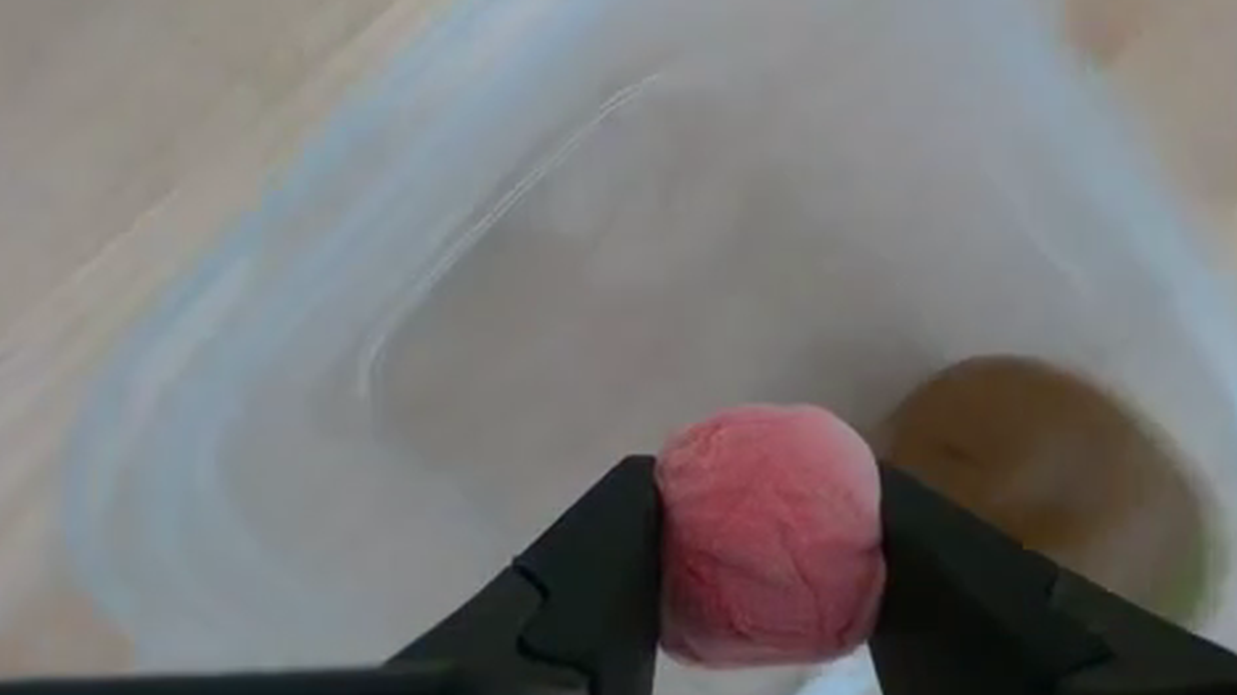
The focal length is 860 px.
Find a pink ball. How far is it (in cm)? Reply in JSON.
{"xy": [770, 469], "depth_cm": 9.1}
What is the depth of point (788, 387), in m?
0.164
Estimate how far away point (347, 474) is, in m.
0.140
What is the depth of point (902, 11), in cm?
16.0
